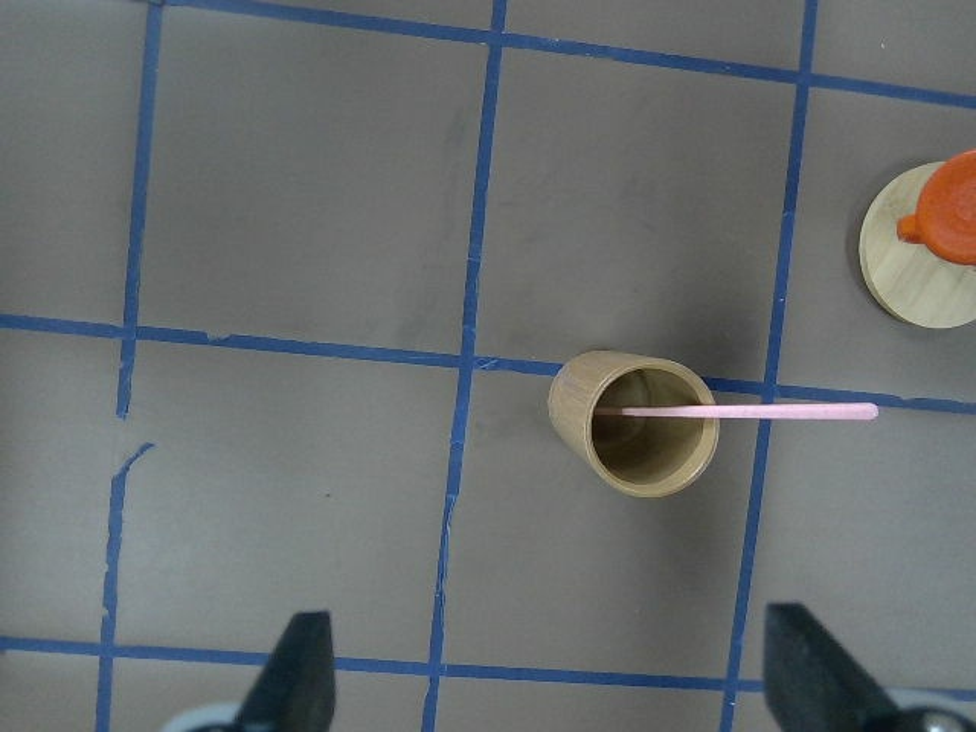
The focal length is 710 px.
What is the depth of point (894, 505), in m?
0.568
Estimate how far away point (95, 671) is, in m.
0.526
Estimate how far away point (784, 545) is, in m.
0.563
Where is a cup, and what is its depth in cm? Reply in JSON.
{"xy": [648, 456], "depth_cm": 47.6}
